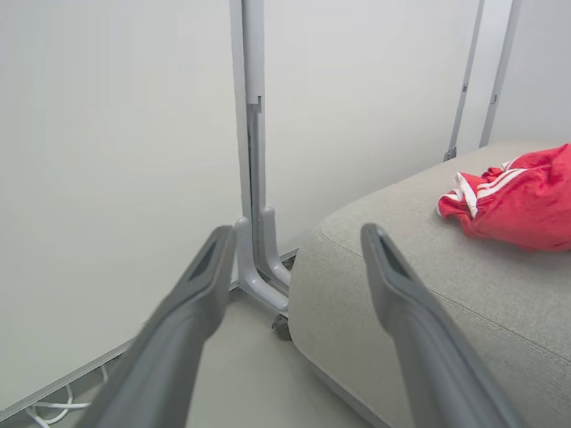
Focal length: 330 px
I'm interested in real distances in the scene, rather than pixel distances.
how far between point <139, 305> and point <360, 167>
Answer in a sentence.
The Euclidean distance from point <139, 305> to point <360, 167> measures 28.6 inches.
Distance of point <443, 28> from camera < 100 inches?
yes
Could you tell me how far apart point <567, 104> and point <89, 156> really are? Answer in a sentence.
The distance from point <567, 104> to point <89, 156> is 58.2 inches.
